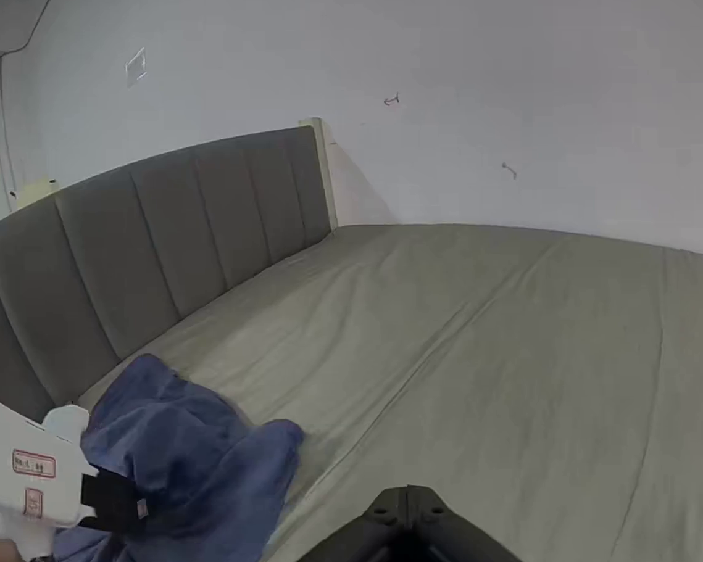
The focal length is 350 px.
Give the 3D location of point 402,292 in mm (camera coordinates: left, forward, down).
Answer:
(-90, 624, 20)

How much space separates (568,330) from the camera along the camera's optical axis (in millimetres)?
424

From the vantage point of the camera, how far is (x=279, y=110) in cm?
119.3

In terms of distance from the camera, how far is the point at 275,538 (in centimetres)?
23.7

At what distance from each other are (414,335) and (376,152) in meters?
0.762

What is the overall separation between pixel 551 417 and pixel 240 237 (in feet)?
2.581

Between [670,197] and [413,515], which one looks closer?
[413,515]

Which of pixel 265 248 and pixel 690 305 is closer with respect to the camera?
pixel 690 305

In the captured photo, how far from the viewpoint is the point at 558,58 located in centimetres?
68.4

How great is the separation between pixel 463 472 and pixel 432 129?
0.925 m

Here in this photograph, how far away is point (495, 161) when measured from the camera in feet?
2.913

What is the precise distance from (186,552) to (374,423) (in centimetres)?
23.1

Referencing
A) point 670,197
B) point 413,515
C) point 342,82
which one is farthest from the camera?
point 342,82

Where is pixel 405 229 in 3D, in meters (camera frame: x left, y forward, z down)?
(-0.152, 1.009, -0.151)

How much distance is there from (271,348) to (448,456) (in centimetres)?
32.9

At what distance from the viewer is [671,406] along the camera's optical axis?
25.3cm

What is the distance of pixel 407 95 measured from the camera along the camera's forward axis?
0.944m

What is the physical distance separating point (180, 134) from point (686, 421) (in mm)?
1953

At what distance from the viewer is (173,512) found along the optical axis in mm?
274

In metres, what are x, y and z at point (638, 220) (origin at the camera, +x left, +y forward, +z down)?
(-0.741, 0.717, -0.200)

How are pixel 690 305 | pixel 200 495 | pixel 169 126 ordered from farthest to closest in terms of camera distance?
pixel 169 126
pixel 690 305
pixel 200 495

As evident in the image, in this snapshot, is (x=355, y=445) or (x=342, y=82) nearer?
(x=355, y=445)

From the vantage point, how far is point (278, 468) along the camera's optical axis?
303 mm
